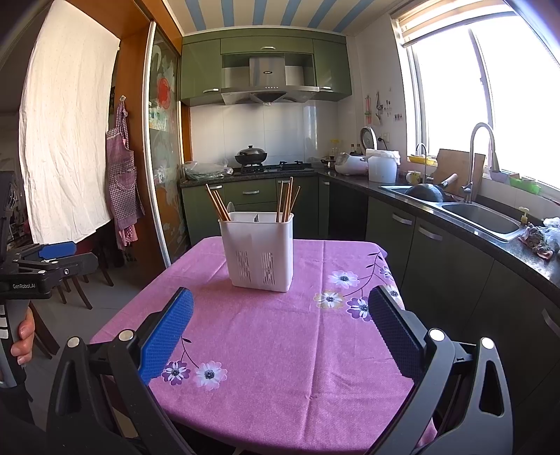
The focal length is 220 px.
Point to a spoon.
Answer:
(230, 209)

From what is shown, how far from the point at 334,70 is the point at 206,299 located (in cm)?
234.9

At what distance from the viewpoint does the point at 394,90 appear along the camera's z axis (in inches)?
51.37

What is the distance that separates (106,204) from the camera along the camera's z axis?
3.628 ft

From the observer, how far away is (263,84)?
5.841ft

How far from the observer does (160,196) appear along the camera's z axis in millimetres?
1404

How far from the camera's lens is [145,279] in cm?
150.3

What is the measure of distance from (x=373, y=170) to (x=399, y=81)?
870mm

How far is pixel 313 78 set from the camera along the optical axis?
178.7 centimetres

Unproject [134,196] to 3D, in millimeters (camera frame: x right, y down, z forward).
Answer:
(-977, -237, 1224)

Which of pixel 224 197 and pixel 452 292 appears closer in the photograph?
pixel 452 292

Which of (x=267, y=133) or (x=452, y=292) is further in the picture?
(x=267, y=133)

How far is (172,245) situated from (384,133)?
2.04 m

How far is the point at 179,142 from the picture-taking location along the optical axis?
71.51 inches

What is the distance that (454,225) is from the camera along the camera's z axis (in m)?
0.53

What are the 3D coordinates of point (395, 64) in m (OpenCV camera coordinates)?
(0.965, -1.361, 1.171)

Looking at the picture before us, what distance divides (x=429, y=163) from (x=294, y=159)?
60.80 inches

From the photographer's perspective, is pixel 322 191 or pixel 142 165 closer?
pixel 142 165
